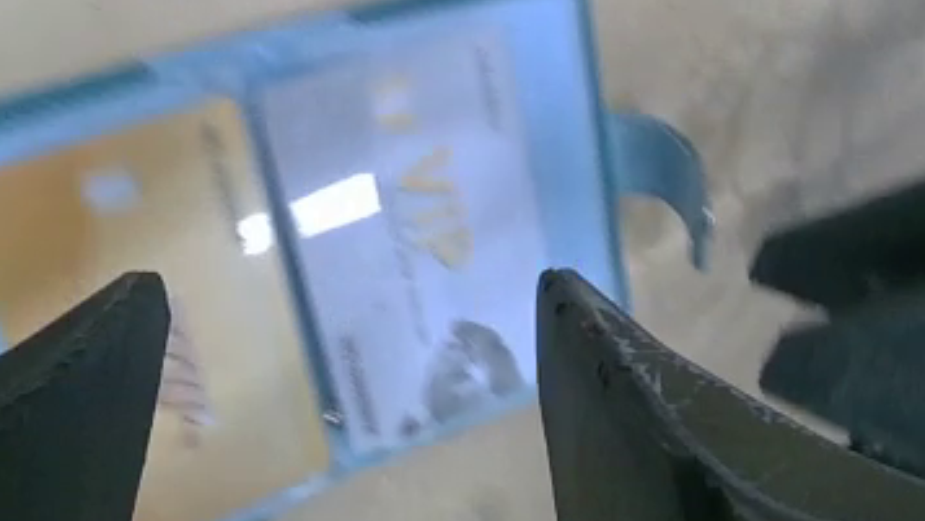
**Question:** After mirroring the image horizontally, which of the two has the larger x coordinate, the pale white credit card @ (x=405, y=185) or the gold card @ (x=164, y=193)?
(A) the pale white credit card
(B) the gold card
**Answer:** B

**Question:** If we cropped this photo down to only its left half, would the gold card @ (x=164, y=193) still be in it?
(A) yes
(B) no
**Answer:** A

